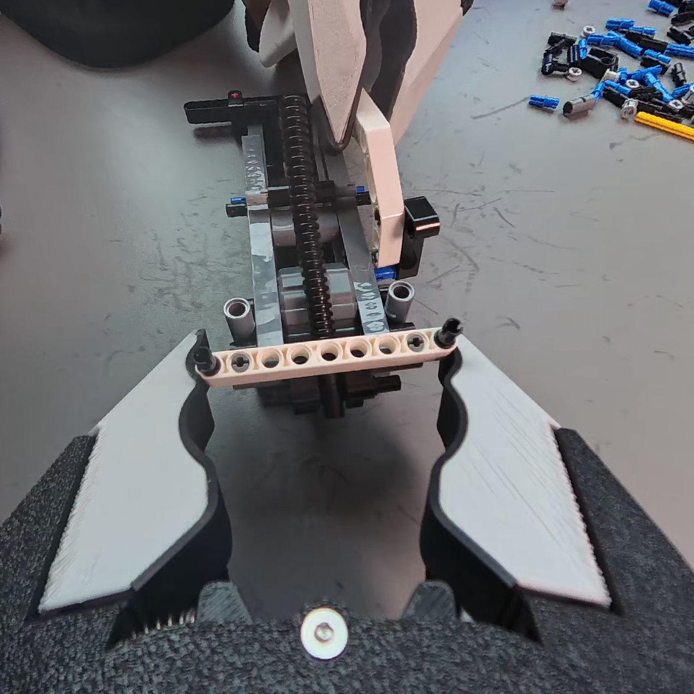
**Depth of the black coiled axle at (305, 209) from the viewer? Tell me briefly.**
Roughly 13.0 centimeters from the viewpoint.

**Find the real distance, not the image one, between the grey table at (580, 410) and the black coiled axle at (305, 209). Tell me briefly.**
Around 13.8 centimeters, point to point.

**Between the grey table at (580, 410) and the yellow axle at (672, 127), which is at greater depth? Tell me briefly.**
The yellow axle, by depth.

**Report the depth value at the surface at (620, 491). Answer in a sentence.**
It's about 7.7 centimeters away.

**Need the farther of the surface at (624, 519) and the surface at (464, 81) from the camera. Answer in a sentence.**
That would be the surface at (464, 81).

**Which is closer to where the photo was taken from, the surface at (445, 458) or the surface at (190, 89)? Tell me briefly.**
The surface at (445, 458), by the look of it.

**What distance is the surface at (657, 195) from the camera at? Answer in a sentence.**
Its depth is about 23.0 centimeters.

